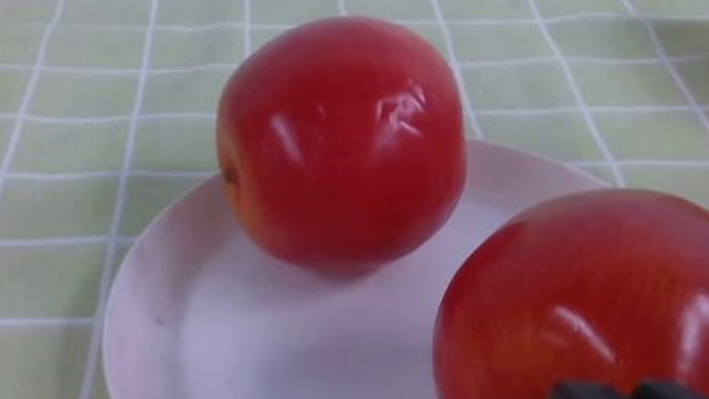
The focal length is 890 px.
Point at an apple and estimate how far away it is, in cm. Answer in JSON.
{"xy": [343, 142], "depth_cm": 24.5}
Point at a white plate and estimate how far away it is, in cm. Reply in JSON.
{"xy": [271, 386], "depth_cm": 27.1}
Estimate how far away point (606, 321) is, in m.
0.182
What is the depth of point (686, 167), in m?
0.352
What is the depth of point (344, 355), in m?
0.280
